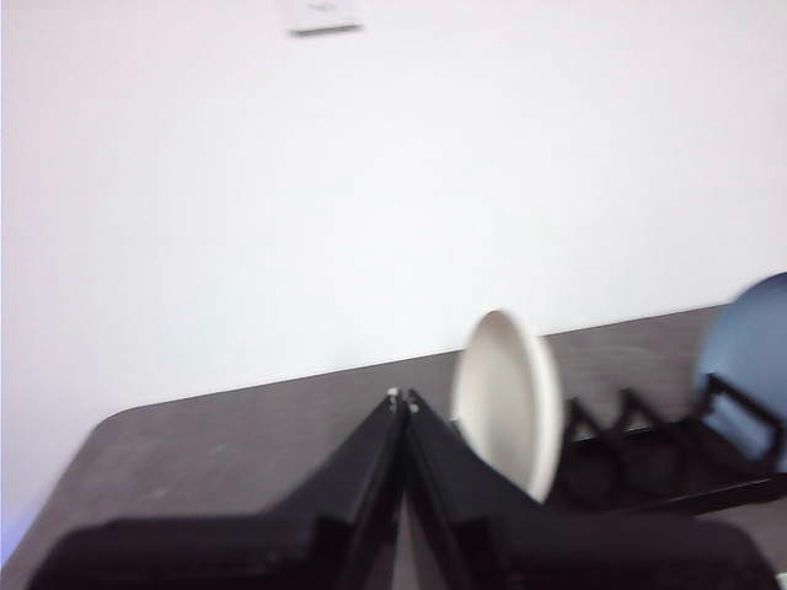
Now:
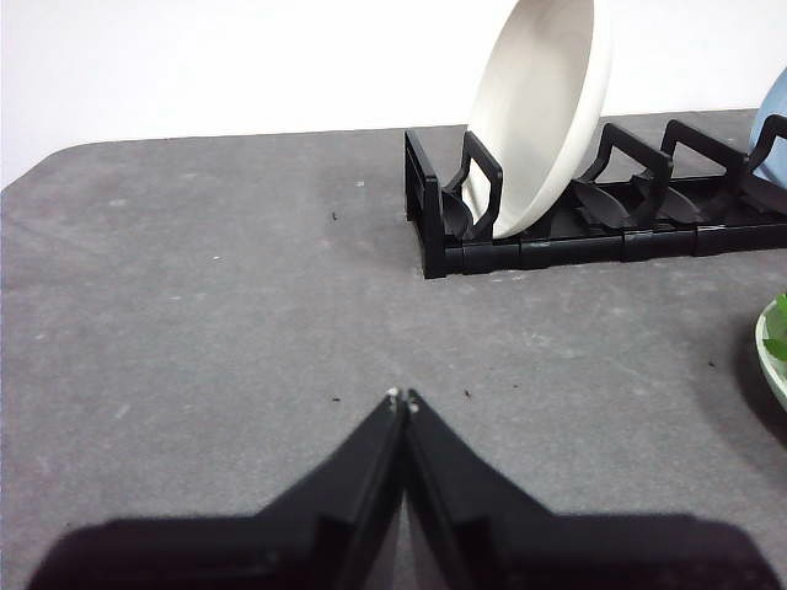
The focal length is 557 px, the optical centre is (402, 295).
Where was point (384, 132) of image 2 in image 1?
[384, 369]
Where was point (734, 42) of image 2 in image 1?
[679, 258]
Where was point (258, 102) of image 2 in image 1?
[275, 360]
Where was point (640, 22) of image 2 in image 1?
[592, 256]
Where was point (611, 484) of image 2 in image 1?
out of view
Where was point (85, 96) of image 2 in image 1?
[126, 376]
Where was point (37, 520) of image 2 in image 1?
out of view
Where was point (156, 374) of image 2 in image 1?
out of view
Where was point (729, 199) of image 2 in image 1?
[691, 446]
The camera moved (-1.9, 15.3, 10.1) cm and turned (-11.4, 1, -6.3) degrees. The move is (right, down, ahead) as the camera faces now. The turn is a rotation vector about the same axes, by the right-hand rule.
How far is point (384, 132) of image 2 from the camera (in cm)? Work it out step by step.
In image 1: (384, 369)
Lens distortion: small
With the camera's turn undone = (384, 369) rotated by (11.4, -1, 6.3) degrees = (373, 255)
Parallax in y = 255 − 132 = 123 px
Pixels from centre = 255 − 295 = -40 px
Depth = (focal length × move down − pixels from centre × move ahead) ÷ parallax = (557 × 15.3 − (-40) × 10.1) ÷ 123 = (8522.1 − (-404)) ÷ 123 = 8926.1 ÷ 123 = 72.6 cm
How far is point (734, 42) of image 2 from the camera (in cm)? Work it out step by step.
In image 1: (679, 258)
Lens distortion: small
With the camera's turn undone = (679, 258) rotated by (11.4, -1, 6.3) degrees = (683, 176)
Parallax in y = 176 − 42 = 134 px
Pixels from centre = 176 − 295 = -119 px
Depth = (focal length × move down − pixels from centre × move ahead) ÷ parallax = (557 × 15.3 − (-119) × 10.1) ÷ 134 = (8522.1 − (-1201.9)) ÷ 134 = 9724 ÷ 134 = 72.6 cm
